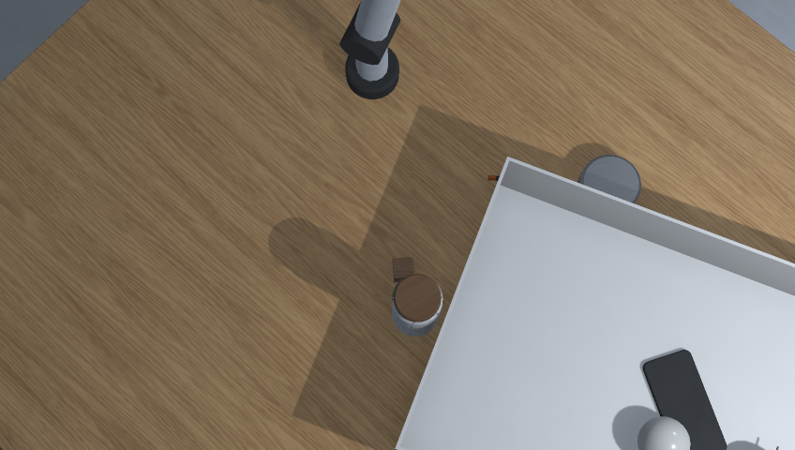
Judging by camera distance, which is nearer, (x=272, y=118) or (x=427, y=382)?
(x=427, y=382)

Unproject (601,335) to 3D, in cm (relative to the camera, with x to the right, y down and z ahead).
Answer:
(28.0, 15.1, 132.7)

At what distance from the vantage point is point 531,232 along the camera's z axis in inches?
53.55

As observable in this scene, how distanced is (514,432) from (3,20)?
4.950 ft

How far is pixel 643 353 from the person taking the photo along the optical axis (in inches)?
52.03

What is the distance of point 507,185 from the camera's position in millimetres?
1364

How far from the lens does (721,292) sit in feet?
4.401

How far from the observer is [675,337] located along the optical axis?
1327mm

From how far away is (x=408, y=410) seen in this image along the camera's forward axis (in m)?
1.306

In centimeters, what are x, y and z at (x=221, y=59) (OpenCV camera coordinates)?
(-25.9, -24.3, 142.3)

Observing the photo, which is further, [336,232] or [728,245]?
[336,232]

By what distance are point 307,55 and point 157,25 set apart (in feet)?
0.749

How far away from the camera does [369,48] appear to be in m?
1.239

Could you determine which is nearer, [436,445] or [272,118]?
[436,445]

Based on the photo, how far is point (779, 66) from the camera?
1423 millimetres

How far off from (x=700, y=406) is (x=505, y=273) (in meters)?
0.315

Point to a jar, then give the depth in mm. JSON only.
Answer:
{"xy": [416, 305], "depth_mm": 1191}

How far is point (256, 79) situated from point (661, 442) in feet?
2.472
